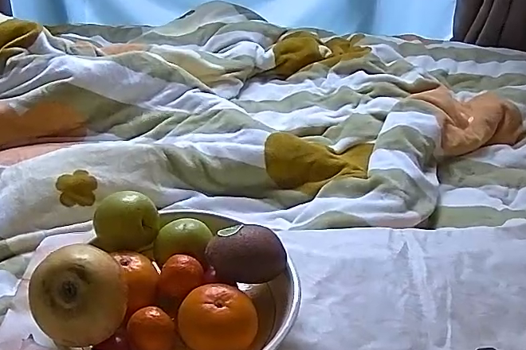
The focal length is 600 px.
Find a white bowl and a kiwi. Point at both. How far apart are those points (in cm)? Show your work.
White bowl: at (277, 300), depth ≈ 45.6 cm
Kiwi: at (246, 254), depth ≈ 44.1 cm
Gap across the image ≈ 4.3 cm
Depth gap = 45.6 − 44.1 = 1.5 cm
Distance = √(gap across the image² + depth gap²) = √(4.3² + 1.5²) = 4.6 cm
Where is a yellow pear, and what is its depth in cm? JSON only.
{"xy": [78, 297], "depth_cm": 36.6}
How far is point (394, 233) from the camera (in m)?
0.566
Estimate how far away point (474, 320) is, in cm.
46.4
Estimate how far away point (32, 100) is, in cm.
94.6
